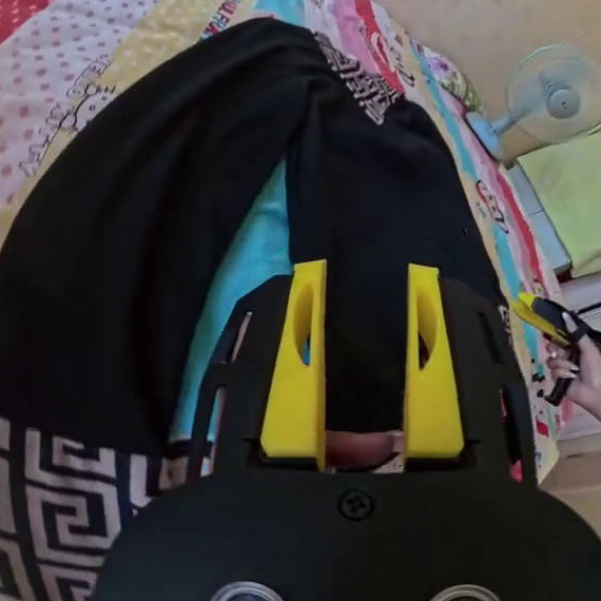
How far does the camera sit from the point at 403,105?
1.575ft

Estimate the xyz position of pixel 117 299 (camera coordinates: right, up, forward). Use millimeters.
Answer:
(-100, -2, 150)

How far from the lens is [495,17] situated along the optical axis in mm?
760

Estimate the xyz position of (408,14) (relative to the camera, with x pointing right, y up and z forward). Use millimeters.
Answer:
(392, 1241, 849)

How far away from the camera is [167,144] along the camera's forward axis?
196 mm

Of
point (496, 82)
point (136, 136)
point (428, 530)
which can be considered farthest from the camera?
point (496, 82)

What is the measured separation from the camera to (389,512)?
0.151 feet

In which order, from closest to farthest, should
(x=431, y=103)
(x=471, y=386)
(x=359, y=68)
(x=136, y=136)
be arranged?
(x=471, y=386) < (x=136, y=136) < (x=359, y=68) < (x=431, y=103)

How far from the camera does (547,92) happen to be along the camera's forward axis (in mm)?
708

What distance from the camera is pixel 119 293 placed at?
0.15 metres

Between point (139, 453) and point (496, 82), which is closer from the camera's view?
point (139, 453)

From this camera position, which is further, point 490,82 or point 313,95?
point 490,82

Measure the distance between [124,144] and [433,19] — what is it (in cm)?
148.4

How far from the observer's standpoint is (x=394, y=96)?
0.48m

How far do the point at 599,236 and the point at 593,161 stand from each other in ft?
1.91

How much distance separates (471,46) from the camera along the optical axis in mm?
937

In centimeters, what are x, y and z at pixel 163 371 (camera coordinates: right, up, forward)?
(-7.6, -3.9, 15.8)

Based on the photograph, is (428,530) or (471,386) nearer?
(428,530)

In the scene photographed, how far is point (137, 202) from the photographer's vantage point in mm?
172

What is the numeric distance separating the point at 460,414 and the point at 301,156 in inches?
10.79

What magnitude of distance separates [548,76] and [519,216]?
2.034ft

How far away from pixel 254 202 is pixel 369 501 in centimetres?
22.7

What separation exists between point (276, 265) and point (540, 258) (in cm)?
109.4
